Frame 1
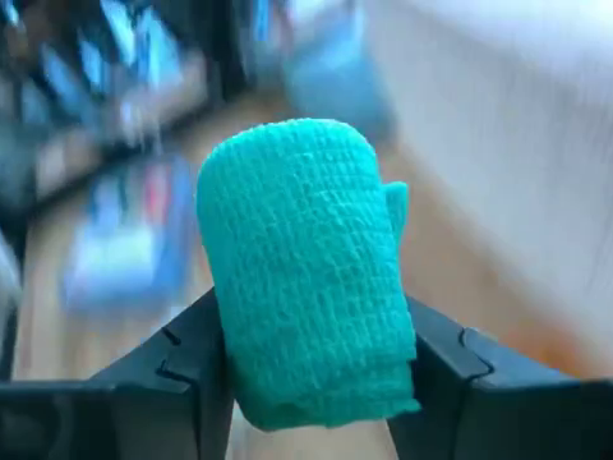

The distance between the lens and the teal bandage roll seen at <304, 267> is 71 millimetres.
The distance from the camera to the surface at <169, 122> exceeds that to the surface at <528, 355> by 270 millimetres.
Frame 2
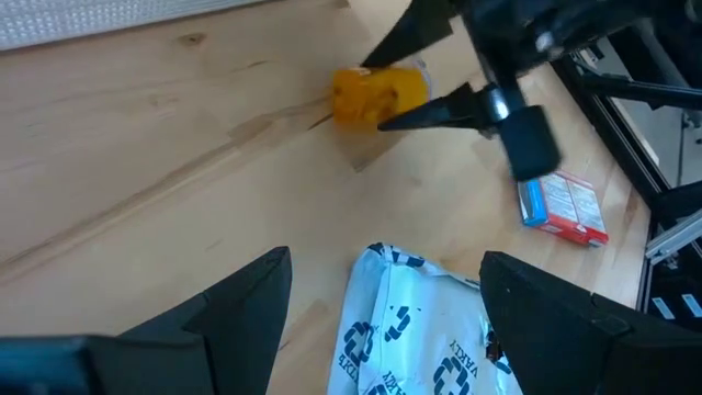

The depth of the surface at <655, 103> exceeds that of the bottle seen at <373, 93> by 300 millimetres.
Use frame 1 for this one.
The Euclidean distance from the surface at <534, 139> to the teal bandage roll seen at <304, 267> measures 352 millimetres.
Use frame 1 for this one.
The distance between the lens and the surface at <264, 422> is 71 millimetres.
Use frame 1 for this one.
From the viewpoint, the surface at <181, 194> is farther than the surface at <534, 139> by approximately 87 millimetres.
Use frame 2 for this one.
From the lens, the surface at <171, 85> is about 215 millimetres away.
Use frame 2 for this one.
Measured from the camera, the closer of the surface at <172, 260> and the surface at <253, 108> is the surface at <172, 260>.
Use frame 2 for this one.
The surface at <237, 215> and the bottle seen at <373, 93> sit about 121 millimetres from each other.
